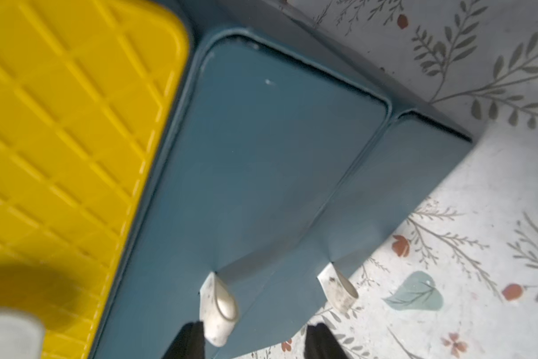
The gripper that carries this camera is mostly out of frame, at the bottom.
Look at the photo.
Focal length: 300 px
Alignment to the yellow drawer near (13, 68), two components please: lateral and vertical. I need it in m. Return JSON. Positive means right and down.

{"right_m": -0.042, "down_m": -0.079}

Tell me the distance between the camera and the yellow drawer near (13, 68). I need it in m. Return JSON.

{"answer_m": 0.051}

